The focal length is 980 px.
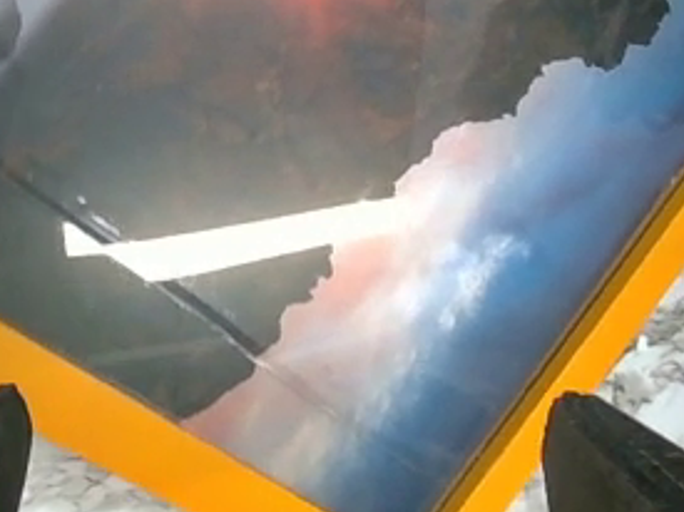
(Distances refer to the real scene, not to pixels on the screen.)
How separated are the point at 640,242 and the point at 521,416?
7.6 cm

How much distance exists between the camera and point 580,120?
32.2cm

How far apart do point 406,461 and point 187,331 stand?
0.097 metres

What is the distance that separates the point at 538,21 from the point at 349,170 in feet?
0.250

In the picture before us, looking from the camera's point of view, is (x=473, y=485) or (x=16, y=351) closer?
(x=16, y=351)

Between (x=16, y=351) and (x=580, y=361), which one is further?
(x=580, y=361)

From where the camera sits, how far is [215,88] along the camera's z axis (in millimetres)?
259

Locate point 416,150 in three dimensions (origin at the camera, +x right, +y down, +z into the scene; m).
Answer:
(0.022, -0.031, 0.295)

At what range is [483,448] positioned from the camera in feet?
1.117

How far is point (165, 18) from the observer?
248 millimetres

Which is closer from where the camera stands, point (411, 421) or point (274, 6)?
point (274, 6)

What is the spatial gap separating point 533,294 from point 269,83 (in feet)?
0.407

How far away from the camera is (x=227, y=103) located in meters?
0.262

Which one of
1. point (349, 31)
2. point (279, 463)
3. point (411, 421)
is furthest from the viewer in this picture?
point (411, 421)

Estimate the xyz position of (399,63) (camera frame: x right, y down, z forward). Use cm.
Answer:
(1.6, -5.5, 28.3)

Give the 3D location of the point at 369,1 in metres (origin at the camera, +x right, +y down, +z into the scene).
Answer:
(0.008, -0.070, 0.273)

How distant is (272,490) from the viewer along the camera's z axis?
299mm

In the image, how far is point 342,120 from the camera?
0.280m

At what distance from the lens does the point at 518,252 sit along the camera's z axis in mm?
326

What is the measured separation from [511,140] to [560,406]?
17.9cm

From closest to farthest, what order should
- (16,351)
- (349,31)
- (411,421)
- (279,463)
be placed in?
(16,351) → (349,31) → (279,463) → (411,421)

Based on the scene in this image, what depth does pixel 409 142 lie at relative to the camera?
0.293 meters

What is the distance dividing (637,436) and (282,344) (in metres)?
0.179
